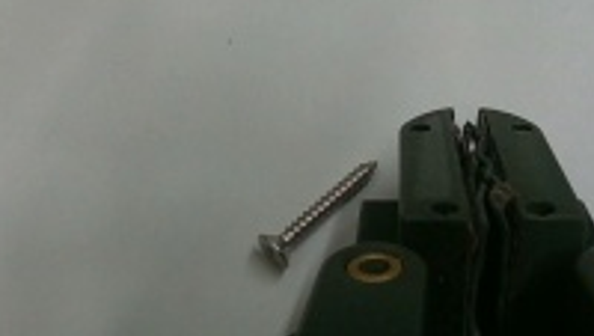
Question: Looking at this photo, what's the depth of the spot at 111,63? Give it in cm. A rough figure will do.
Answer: 13 centimetres.

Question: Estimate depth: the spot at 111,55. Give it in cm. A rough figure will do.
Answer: 13 centimetres.

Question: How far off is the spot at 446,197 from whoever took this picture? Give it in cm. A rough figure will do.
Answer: 8 centimetres.

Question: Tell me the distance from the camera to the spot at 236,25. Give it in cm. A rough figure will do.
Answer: 13 centimetres.

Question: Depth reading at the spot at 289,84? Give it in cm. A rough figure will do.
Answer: 12 centimetres.

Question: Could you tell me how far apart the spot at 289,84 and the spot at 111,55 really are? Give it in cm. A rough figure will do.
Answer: 4 centimetres.

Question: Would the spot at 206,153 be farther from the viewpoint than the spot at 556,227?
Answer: Yep.

